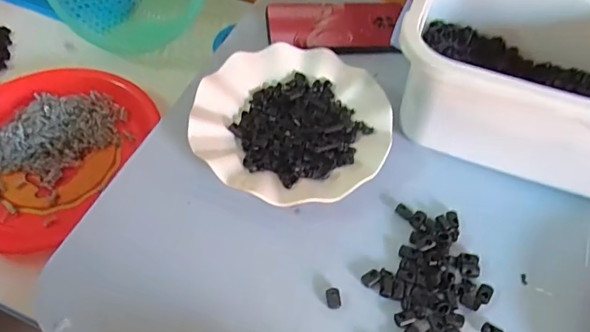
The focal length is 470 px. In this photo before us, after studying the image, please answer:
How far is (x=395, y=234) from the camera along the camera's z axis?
402 mm

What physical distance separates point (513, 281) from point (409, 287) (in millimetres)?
91

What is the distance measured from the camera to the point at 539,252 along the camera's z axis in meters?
0.406

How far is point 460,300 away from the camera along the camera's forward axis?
0.373 metres

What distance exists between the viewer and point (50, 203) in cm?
47.9

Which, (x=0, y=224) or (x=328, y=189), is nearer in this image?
(x=328, y=189)

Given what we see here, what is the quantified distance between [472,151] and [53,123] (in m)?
0.429

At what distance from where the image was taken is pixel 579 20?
18.25 inches

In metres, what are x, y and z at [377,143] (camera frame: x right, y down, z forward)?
(0.077, -0.021, 0.438)

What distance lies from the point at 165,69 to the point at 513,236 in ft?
1.475

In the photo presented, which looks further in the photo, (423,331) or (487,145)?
(487,145)

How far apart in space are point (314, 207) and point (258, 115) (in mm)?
109

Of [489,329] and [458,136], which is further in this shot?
[458,136]

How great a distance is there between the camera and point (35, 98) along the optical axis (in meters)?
0.530

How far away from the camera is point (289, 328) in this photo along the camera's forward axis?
36.0 cm

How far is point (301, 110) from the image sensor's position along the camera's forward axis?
460 mm

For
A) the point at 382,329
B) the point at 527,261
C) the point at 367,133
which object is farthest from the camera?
the point at 367,133

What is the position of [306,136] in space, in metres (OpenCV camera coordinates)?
(0.011, -0.028, 0.442)

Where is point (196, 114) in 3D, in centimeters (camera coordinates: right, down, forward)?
(-9.1, -4.8, 43.5)

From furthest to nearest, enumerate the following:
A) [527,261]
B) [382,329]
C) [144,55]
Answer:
[144,55], [527,261], [382,329]

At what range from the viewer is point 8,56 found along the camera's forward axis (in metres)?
0.590

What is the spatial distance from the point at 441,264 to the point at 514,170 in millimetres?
120

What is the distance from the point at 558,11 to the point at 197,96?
1.198 ft
